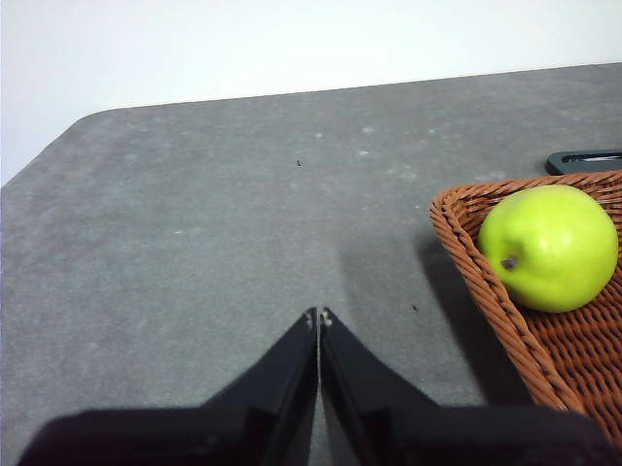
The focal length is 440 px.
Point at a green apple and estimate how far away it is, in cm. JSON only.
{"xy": [550, 249], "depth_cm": 23.1}
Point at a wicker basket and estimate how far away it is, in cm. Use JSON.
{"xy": [544, 329], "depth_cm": 26.0}
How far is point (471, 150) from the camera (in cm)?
50.5
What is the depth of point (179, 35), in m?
0.664
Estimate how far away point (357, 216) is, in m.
0.404
